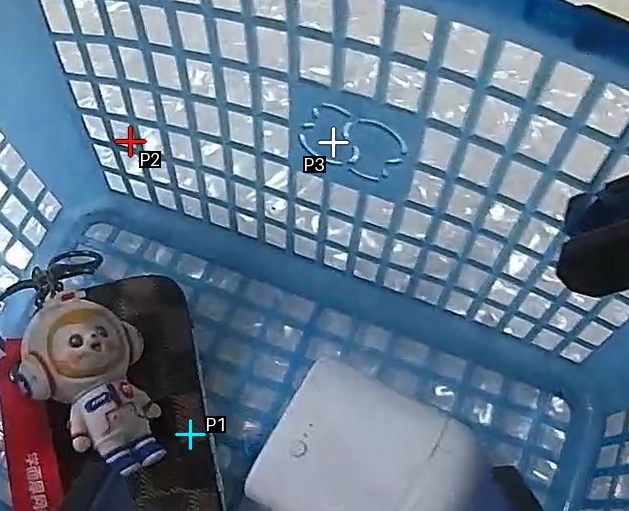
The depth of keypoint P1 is 17 cm.
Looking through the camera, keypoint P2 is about 20 cm away.
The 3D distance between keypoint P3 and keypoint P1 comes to 10 cm.
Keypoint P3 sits 16 cm from the camera.
